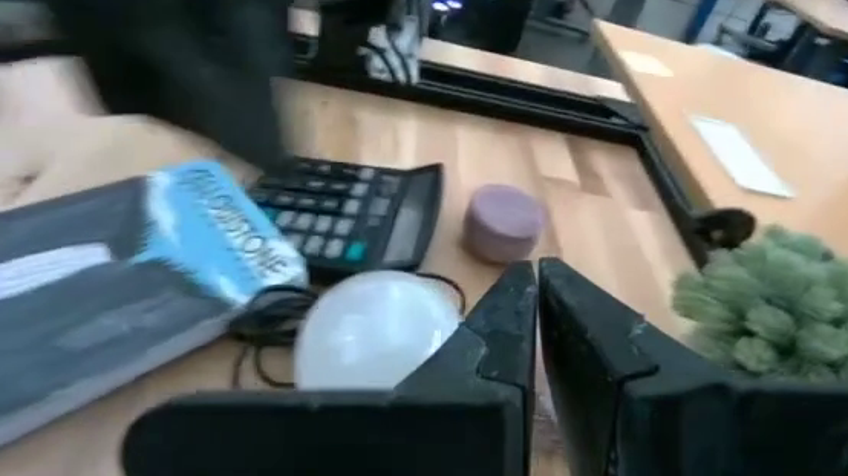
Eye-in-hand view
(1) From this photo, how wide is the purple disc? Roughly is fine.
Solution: 6 centimeters
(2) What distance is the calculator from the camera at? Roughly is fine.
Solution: 36 centimeters
